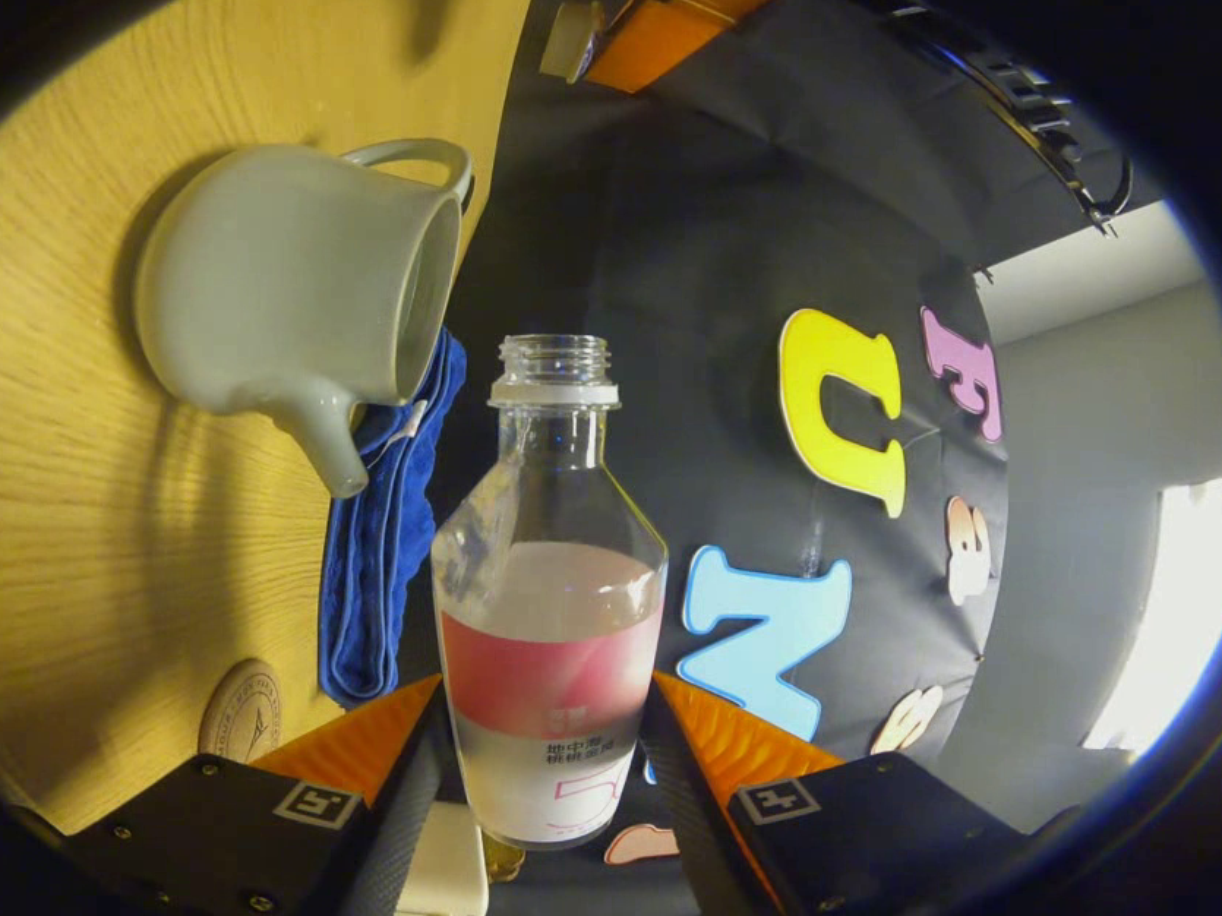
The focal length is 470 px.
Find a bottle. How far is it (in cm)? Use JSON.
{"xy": [545, 547], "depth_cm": 9.9}
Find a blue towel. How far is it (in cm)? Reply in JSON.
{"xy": [382, 526], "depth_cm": 17.3}
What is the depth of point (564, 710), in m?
0.096
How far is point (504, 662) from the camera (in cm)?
9.5
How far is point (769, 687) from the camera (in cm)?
51.1
